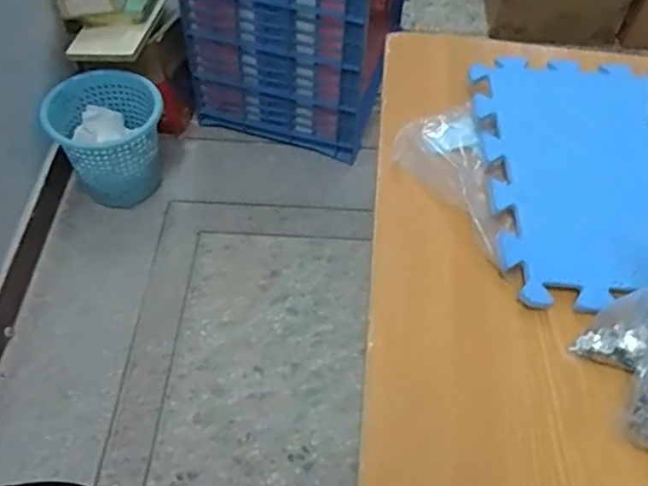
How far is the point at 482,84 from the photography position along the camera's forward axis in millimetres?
645

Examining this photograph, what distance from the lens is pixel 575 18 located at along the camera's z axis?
199.3 centimetres

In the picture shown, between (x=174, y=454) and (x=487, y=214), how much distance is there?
0.89 m

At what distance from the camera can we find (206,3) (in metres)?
1.51

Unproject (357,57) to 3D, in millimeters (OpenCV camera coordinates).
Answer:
(78, -435, 1471)

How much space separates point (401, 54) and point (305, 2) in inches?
29.20

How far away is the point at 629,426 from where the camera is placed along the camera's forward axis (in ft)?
1.47

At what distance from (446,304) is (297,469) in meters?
0.78

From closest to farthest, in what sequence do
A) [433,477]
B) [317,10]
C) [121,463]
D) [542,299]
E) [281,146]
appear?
[433,477] → [542,299] → [121,463] → [317,10] → [281,146]

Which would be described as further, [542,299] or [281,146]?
[281,146]

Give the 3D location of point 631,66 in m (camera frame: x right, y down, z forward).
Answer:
(0.332, -0.191, 0.679)

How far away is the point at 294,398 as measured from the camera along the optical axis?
126.4cm

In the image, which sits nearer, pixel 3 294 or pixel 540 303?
pixel 540 303

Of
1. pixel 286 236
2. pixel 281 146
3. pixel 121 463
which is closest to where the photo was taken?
pixel 121 463

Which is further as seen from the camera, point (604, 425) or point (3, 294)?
point (3, 294)

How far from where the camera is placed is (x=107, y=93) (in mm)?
1559

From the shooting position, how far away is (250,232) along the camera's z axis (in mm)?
1539

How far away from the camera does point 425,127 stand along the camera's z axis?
0.61 m

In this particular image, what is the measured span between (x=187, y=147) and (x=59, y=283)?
20.27 inches

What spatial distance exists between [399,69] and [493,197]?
0.21m

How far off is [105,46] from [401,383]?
1.34 m

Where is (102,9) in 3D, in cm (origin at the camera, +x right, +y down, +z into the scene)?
(-55.8, -58.8, 158.0)

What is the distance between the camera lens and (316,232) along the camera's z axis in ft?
5.08
